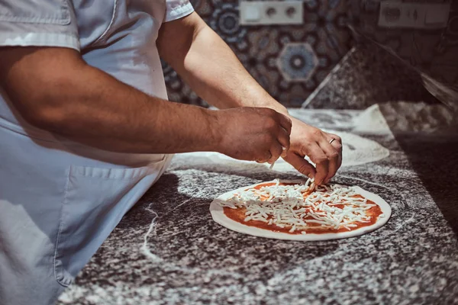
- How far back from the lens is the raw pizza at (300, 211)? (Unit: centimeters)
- 124.7 centimeters
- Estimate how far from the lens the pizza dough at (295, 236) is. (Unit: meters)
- 1.144 meters
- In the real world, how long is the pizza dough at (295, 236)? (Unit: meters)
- 0.290 meters
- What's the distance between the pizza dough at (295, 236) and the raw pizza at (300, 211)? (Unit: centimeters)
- 10.8 centimeters
